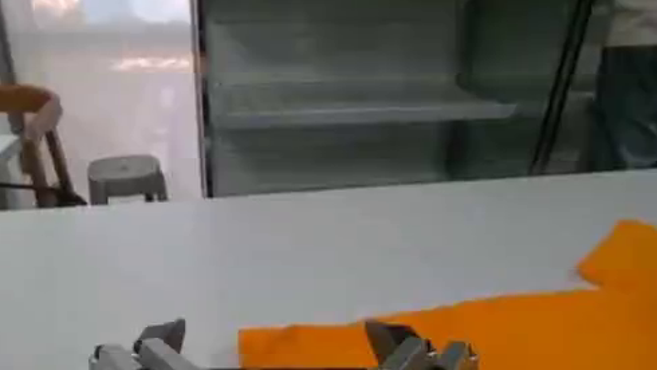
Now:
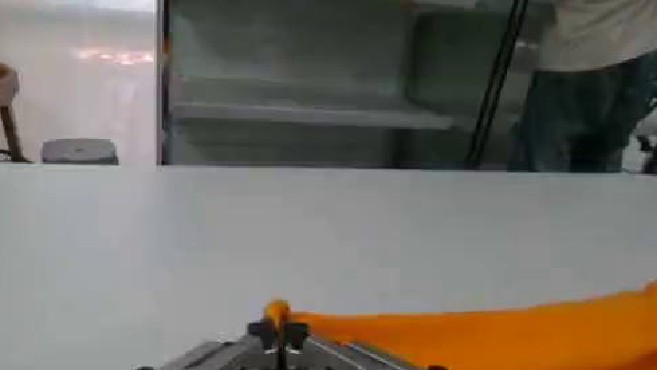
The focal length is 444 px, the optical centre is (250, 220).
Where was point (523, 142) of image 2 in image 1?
[602, 126]
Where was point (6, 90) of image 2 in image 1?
[50, 115]
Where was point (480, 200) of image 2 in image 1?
[575, 217]
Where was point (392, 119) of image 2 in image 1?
[448, 112]
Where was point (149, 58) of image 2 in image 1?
[187, 67]
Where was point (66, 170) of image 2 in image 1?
[107, 214]
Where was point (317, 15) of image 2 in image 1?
[358, 6]
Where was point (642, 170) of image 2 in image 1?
out of view
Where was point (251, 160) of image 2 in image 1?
[297, 163]
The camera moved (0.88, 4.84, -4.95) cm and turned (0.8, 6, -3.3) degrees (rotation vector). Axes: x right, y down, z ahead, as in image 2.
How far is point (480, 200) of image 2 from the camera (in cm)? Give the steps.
Same point in image 1: (575, 217)
Lens distortion: small
Corrected for the turn = (575, 217) rotated by (-0.8, -6, 3.3) degrees = (508, 239)
Parallax in y = 239 - 200 = 39 px
Pixels from centre = 239 - 220 = 19 px
Depth = (focal length * move down - pixels from centre * move ahead) / parallax = (444 * 4.84 - 19 * (-4.95)) / 39 = (2148.96 - (-94.05)) / 39 = 2243.01 / 39 = 57.5 cm
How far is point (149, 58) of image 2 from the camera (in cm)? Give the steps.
Same point in image 1: (187, 67)
Lens distortion: small
Corrected for the turn = (187, 67) rotated by (-0.8, -6, 3.3) degrees = (148, 66)
Parallax in y = 66 - 58 = 8 px, too small to triangulate
Depth: about 165.3 cm
